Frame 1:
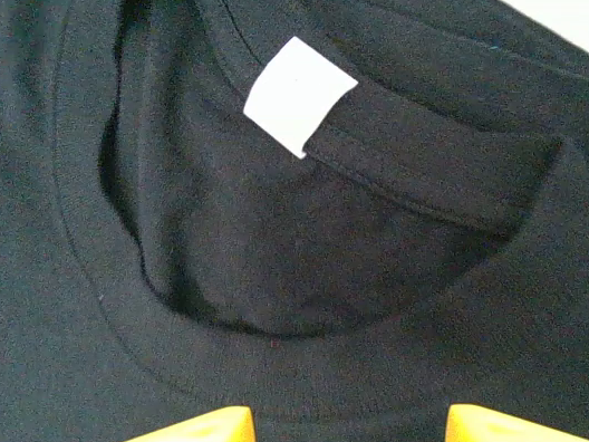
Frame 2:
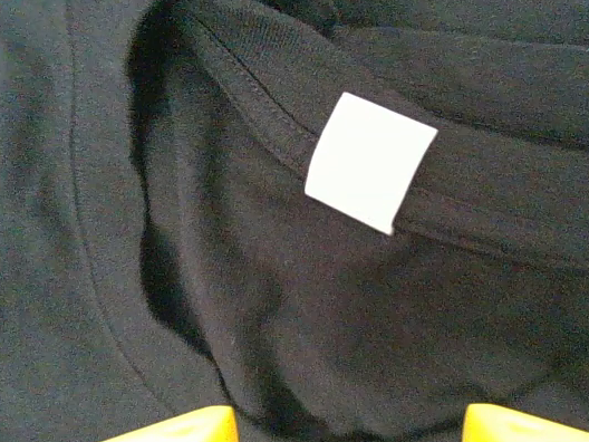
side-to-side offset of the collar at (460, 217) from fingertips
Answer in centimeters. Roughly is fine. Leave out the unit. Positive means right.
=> 3
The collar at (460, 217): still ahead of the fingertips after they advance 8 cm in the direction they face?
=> no
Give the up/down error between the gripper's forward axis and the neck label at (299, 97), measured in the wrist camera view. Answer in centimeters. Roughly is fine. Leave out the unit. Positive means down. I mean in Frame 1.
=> -6
